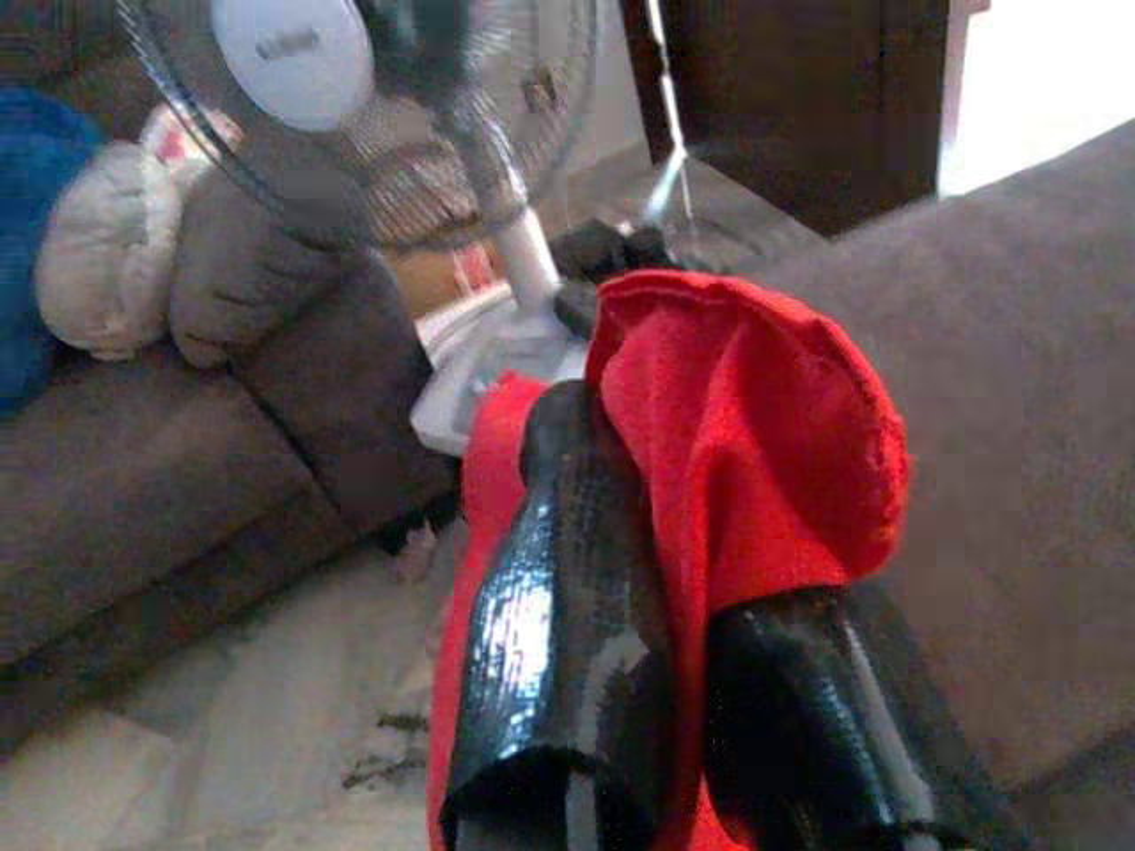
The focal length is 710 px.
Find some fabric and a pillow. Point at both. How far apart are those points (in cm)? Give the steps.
Fabric: pixel (103, 266), depth ≈ 85.4 cm
Pillow: pixel (245, 275), depth ≈ 81.0 cm
Difference across the image ≈ 19.3 cm
Depth difference = 85.4 − 81.0 = 4.4 cm
Total distance = √(difference across the image² + depth difference²) = √(19.3² + 4.4²) = 19.8 cm
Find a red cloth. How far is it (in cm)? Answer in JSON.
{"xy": [758, 424], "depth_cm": 6.4}
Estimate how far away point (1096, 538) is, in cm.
30.5
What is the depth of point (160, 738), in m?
1.021
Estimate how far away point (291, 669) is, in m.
1.043
